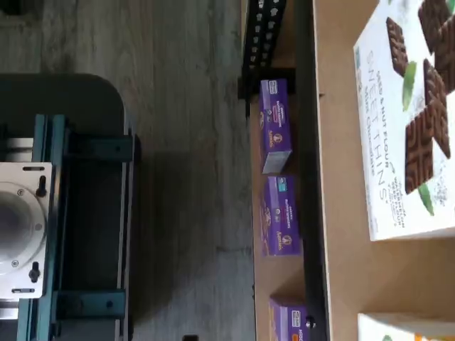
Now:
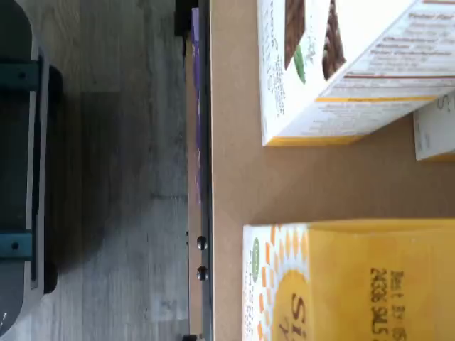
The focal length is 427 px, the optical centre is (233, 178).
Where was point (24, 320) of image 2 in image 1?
out of view
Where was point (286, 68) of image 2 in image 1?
[407, 193]
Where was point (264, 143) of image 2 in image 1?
[372, 239]
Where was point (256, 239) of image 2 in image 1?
[387, 336]
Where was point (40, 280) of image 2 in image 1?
[125, 335]
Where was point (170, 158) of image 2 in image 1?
[234, 213]
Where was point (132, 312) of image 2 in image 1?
out of view
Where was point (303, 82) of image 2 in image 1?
[431, 214]
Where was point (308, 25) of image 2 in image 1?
[438, 175]
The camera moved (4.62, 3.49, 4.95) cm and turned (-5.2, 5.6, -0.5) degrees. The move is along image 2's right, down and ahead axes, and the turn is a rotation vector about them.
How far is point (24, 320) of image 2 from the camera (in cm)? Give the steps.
In image 1: out of view, so can't triangulate
Depth ≈ 89.5 cm
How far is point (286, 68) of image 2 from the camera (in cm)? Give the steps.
In image 1: (407, 193)
Lens distortion: small
With the camera's turn undone = (407, 193) rotated by (5.2, -5.6, 0.5) degrees = (360, 156)
Parallax in y = 156 - 68 = 88 px
Pixels from centre = 156 - 178 = -22 px
Depth = (focal length × move down - pixels from centre × move ahead) / parallax = (427 × 3.49 - (-22) × 4.95) / 88 = (1490.23 - (-108.9)) / 88 = 1599.13 / 88 = 18.2 cm
